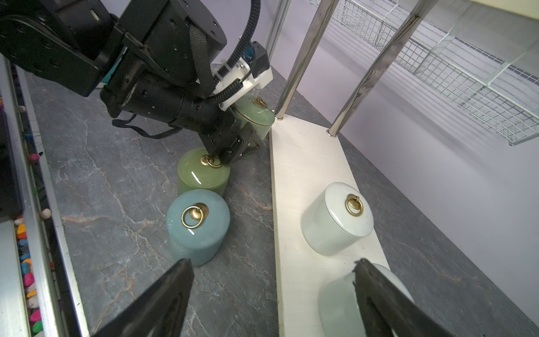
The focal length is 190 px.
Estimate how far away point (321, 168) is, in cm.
41.2
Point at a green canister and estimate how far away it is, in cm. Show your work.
Location: (203, 172)
Endpoints: (177, 171), (229, 171)
Span in pixels = 229 - 177 = 52 px
Physical span: about 7.4 cm
Depth = focal length * physical span / span in pixels = 190 * 7.4 / 52 = 27.0 cm
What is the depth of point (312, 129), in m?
0.50
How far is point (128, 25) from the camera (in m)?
0.14
